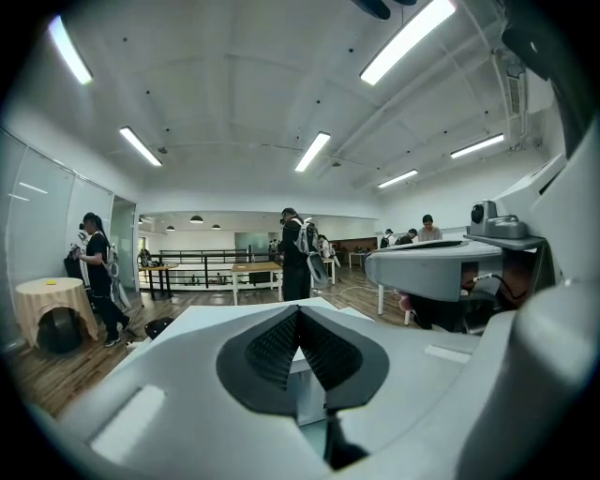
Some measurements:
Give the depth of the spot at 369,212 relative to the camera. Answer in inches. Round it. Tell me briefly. The spot at 369,212 appears at a camera distance of 200 in.
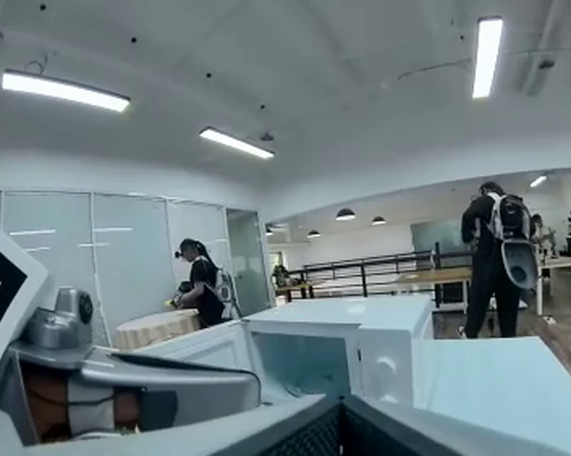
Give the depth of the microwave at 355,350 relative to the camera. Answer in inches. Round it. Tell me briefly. The microwave at 355,350 appears at a camera distance of 16 in.
